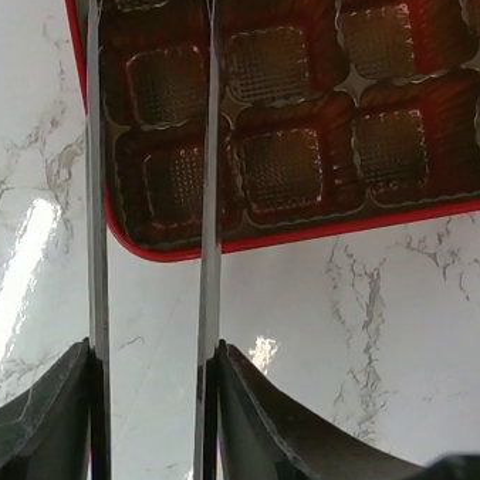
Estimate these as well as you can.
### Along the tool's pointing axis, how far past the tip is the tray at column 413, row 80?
3.8 inches

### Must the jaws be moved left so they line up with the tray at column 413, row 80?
Nope

